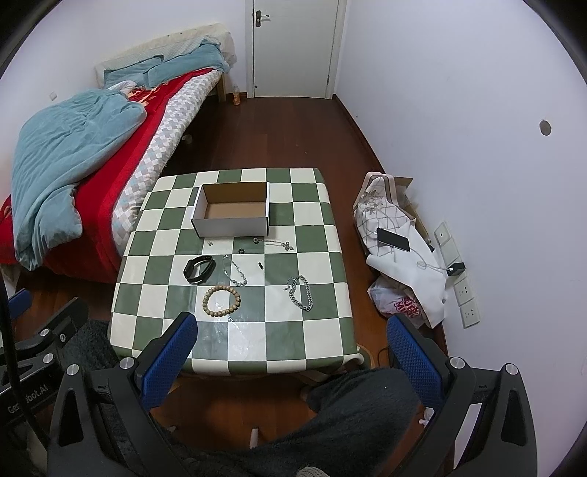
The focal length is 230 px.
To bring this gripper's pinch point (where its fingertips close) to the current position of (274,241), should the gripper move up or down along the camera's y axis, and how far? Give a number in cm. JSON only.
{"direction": "up", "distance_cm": 5.7}

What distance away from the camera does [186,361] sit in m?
0.384

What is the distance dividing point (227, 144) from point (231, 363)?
5.149 ft

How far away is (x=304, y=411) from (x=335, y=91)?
278.1cm

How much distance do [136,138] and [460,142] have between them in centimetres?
137.5

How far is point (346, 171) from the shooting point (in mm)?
1431

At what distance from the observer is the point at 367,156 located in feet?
5.137

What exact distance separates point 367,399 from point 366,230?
730mm

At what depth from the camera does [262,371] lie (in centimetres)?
39.9

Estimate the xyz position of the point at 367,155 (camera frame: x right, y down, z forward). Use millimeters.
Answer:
(571, -714, 1549)

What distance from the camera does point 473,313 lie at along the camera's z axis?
0.625 metres

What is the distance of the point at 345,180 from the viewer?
1.377 m

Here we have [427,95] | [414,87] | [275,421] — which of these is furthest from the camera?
[414,87]

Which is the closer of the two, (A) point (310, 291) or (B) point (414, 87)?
(A) point (310, 291)

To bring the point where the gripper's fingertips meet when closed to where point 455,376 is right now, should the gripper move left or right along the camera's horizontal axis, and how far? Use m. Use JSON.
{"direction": "right", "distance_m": 0.056}

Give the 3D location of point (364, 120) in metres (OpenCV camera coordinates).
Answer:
(0.572, -1.017, 1.520)

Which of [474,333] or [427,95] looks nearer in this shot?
[474,333]

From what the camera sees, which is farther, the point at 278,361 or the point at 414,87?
the point at 414,87

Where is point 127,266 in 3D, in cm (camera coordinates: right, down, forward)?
(-43.6, 4.5, 48.4)

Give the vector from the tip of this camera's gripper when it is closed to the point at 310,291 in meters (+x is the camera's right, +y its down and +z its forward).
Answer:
(0.039, 0.055, 0.362)

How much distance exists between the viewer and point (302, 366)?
0.406 m

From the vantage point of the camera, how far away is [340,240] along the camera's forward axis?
3.686ft

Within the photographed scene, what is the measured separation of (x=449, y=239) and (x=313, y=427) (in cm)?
86.4

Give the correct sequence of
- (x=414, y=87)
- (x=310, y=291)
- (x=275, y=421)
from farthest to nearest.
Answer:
1. (x=414, y=87)
2. (x=275, y=421)
3. (x=310, y=291)

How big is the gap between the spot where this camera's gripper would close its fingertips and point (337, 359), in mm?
351

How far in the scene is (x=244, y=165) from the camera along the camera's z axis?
1396mm

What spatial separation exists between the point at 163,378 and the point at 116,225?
0.702 m
